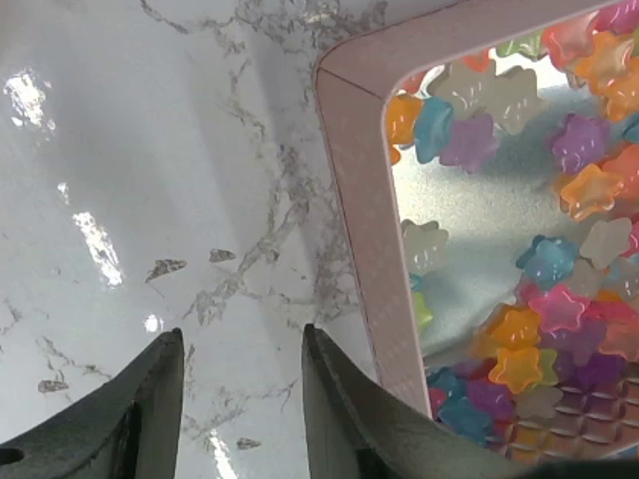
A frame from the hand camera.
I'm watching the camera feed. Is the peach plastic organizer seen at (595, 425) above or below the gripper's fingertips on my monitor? The peach plastic organizer seen at (595, 425) appears below the gripper's fingertips in the picture.
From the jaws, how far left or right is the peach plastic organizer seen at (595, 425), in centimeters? Around 14.4 cm right.
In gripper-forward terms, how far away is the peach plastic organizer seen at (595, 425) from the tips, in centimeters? The peach plastic organizer seen at (595, 425) is 2.4 cm ahead.
